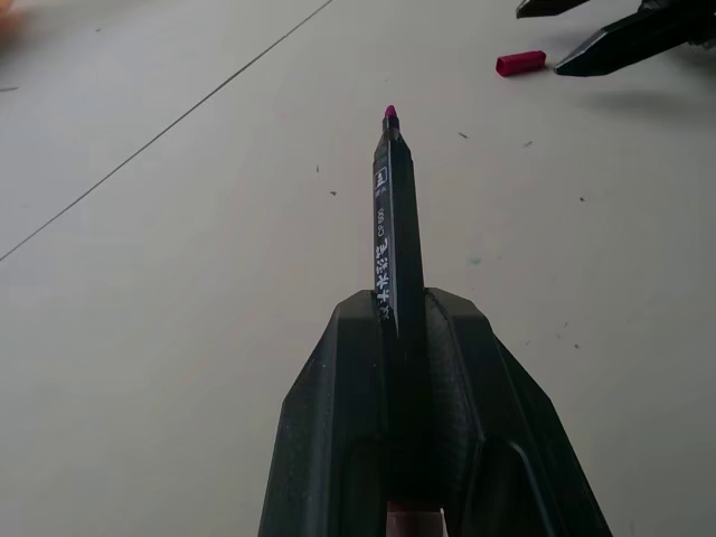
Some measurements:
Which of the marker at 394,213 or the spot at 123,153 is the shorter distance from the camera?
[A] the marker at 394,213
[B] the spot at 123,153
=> A
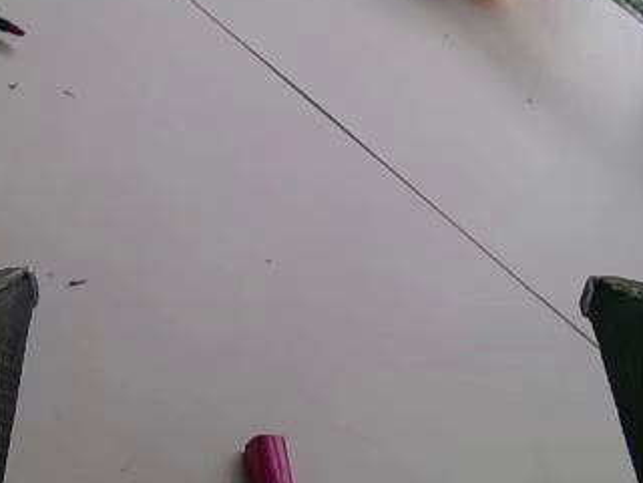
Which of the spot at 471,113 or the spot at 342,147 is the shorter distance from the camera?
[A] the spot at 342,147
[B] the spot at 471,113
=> A
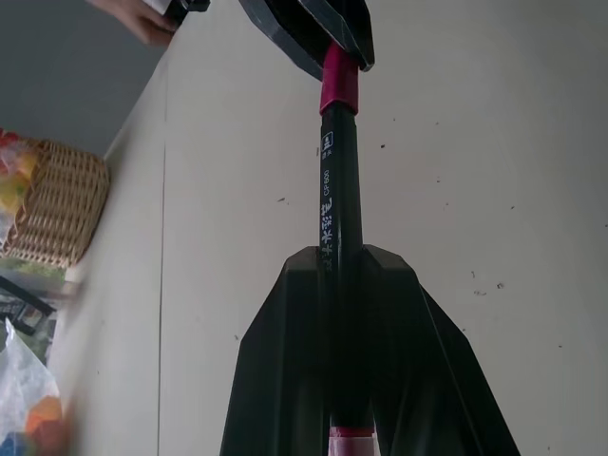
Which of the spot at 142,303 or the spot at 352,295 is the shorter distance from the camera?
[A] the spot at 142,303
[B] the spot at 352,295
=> B
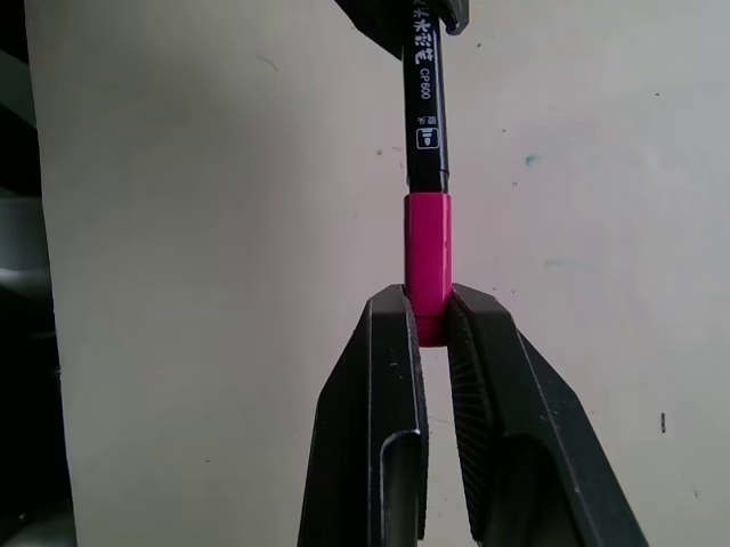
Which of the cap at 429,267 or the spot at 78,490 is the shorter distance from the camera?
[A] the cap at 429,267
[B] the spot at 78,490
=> A
